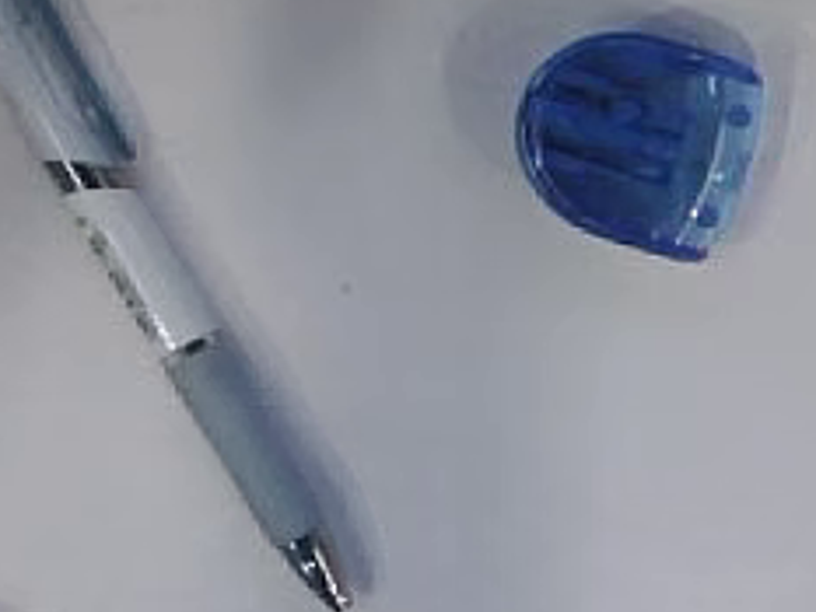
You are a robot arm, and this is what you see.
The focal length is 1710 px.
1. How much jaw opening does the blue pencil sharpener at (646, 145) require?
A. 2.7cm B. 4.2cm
B
